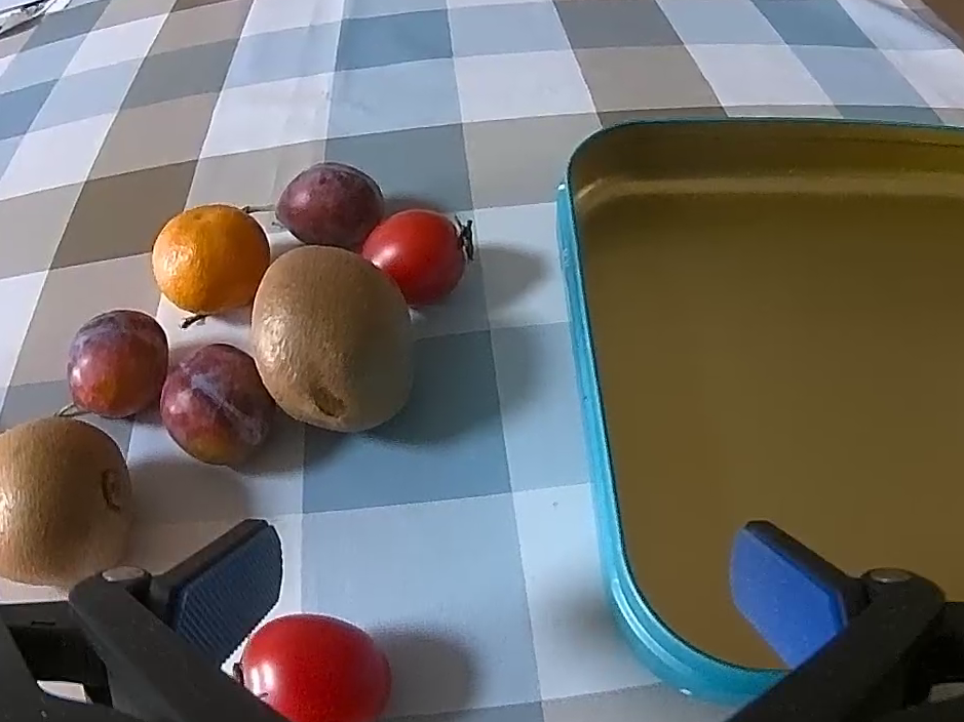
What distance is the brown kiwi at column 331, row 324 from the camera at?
21.2 centimeters
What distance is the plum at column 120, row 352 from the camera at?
22.8 centimeters
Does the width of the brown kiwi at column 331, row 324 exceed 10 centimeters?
nope
